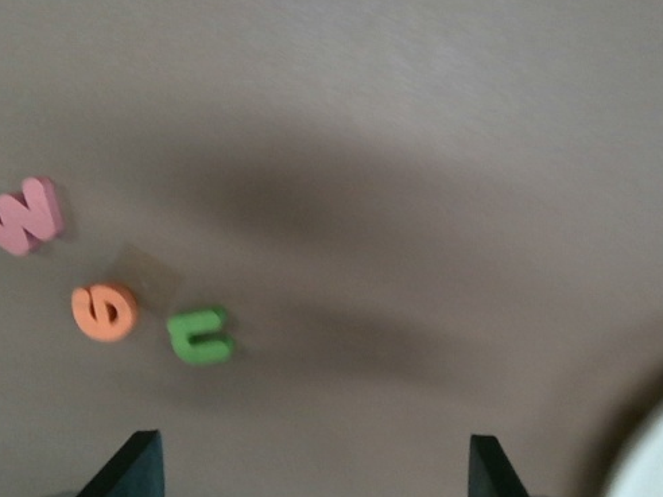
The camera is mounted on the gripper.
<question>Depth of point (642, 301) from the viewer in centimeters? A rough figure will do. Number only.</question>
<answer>22</answer>
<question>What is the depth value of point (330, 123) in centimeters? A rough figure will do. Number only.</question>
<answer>21</answer>
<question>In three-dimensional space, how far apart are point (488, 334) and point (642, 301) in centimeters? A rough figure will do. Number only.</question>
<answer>7</answer>
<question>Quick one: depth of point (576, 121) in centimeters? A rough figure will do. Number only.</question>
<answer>21</answer>
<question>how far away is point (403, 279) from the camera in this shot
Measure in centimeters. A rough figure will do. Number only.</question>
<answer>23</answer>
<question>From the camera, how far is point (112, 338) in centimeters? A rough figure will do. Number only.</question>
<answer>23</answer>
